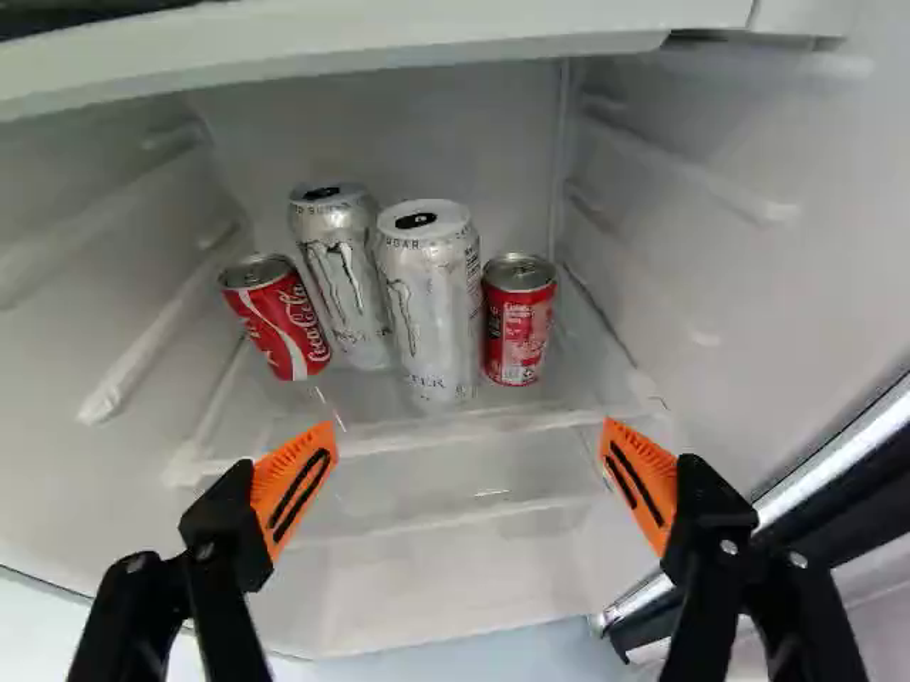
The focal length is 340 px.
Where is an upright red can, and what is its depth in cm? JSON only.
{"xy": [518, 324], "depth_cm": 25.7}
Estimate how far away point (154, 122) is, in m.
0.27
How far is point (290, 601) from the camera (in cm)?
41.2
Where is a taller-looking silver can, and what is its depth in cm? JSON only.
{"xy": [428, 304], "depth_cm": 20.8}
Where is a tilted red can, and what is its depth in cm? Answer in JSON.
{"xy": [275, 318], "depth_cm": 27.2}
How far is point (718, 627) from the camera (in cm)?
8.4
